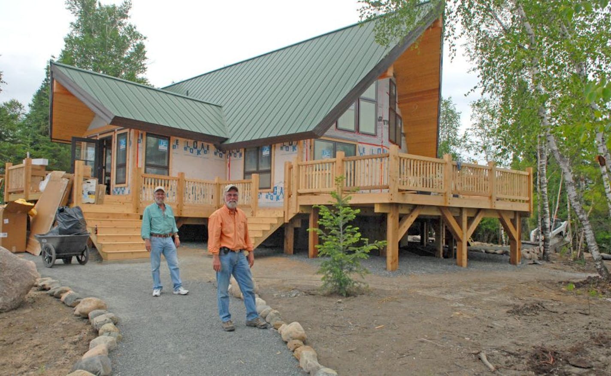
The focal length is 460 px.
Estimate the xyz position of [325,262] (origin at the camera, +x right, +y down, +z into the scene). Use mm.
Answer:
(335, 1221, 7590)

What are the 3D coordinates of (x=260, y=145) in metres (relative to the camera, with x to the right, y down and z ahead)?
(-1.53, -1.43, 15.56)

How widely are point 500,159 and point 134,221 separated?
27419 millimetres

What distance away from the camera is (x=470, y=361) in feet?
15.6

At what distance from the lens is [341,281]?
745 cm

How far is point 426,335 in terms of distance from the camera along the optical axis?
5.55 m

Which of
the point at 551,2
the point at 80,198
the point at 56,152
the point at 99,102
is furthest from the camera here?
the point at 56,152

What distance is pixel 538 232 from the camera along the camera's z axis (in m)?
22.7

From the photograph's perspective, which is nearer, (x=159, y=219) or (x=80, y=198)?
(x=159, y=219)

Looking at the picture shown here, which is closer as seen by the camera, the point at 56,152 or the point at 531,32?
the point at 531,32

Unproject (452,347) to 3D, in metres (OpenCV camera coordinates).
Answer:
(1.64, 1.78, 5.15)

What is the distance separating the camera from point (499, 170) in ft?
42.1

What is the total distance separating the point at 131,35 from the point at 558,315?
38.3 metres

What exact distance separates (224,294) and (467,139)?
93.0ft

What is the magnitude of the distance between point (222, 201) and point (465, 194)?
23.4 ft

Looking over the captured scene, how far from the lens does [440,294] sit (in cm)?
811

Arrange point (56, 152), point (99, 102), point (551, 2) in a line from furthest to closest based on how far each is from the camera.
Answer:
1. point (56, 152)
2. point (99, 102)
3. point (551, 2)

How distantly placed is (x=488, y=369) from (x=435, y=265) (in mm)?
7804

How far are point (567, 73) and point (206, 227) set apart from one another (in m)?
12.2

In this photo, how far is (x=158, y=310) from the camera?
6.24m

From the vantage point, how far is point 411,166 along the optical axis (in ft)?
35.0

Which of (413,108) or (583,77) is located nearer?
(583,77)

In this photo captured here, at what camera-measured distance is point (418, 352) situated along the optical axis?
4980mm
